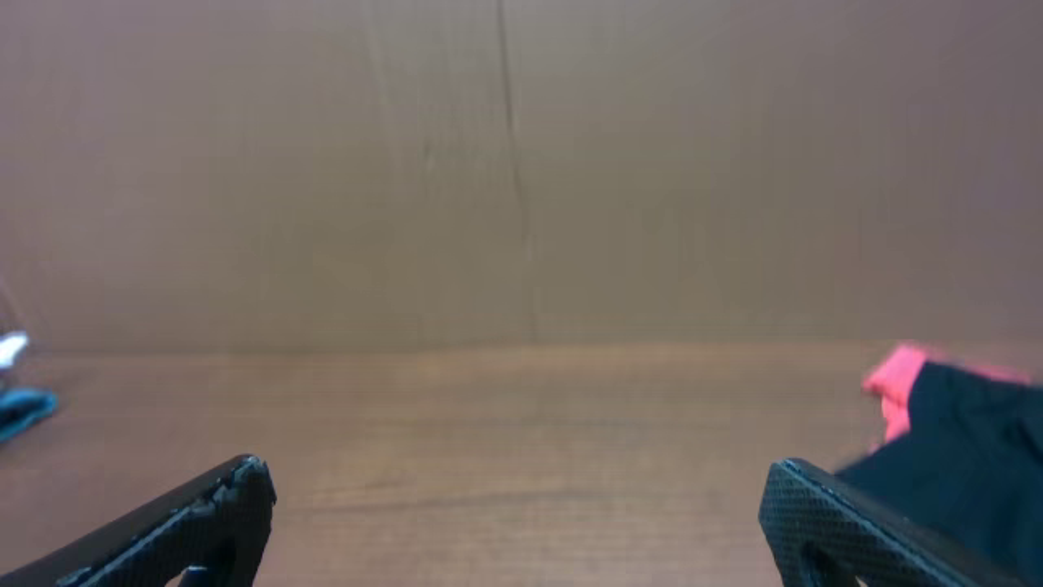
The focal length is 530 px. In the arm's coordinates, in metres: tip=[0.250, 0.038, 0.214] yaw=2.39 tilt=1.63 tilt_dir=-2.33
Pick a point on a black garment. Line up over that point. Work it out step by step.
Black garment: pixel (962, 432)
Spot straight below the gripper: below the picture
Gap right in the picture ≈ 0.308 m
Gap up in the picture ≈ 0.251 m
Picture right, in the arm's axes = (cos(yaw), sin(yaw)) = (cos(2.39), sin(2.39)) = (-0.731, 0.683)
Picture up, in the arm's axes = (-sin(yaw), cos(yaw)) = (-0.683, -0.731)
Move = gap right × picture right + gap up × picture up = 0.308 × (-0.731, 0.683) + 0.251 × (-0.683, -0.731) = (-0.397, 0.027) m
Target = tip + move = (0.250, 0.038) + (-0.397, 0.027) = (-0.147, 0.065) m
Length of the move = √((-0.397)² + 0.027²) = 0.398 m
Lined up before the move (within 0.02 m)? 0.398 ≥ 0.02, so no
